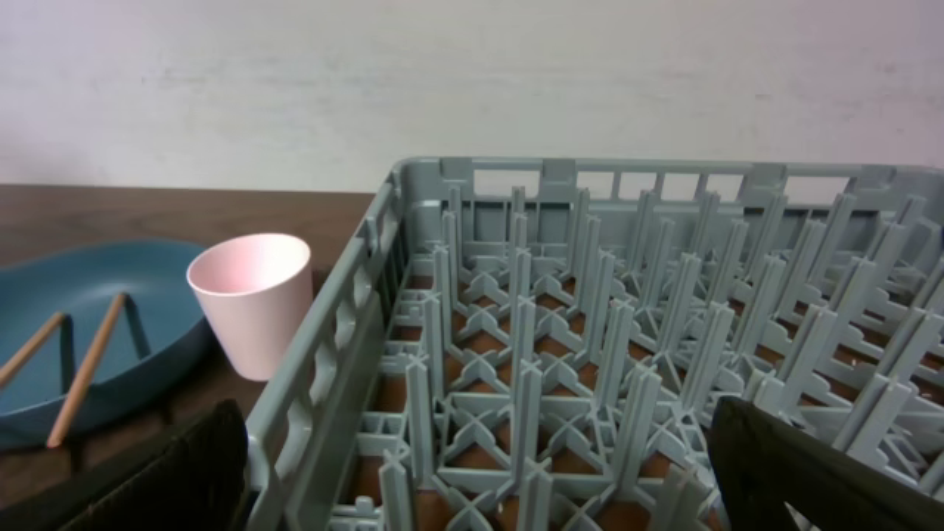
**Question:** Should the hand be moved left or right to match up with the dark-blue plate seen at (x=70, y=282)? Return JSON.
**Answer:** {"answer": "left"}

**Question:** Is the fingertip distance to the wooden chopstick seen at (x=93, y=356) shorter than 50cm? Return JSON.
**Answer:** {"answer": true}

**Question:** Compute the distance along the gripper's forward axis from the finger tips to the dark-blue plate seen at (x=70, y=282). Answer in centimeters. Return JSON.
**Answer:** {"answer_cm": 28.0}

